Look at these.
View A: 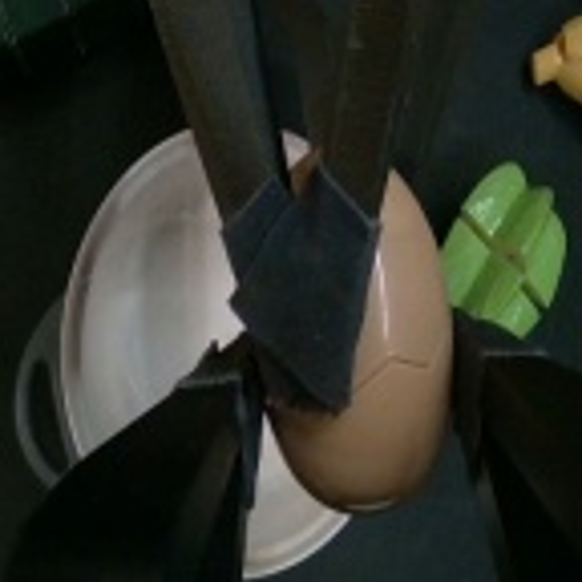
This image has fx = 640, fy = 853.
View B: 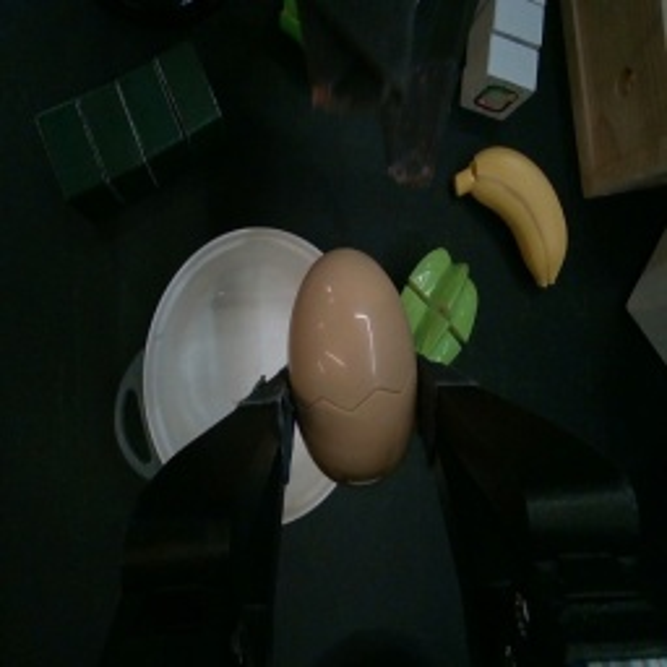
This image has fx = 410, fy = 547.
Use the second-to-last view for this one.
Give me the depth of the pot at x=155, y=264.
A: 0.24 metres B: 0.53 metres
A
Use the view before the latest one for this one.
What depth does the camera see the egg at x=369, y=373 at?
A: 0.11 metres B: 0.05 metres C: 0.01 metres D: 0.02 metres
A
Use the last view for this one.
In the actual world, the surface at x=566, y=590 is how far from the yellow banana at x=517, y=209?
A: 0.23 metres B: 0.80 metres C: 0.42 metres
A
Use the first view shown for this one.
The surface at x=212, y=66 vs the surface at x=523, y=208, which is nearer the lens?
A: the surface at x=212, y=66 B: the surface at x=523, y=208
A
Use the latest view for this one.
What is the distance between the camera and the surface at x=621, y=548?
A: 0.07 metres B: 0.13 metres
A
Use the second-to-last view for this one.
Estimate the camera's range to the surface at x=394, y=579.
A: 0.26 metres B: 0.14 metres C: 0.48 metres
A
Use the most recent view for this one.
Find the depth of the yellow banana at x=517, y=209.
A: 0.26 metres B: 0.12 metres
A
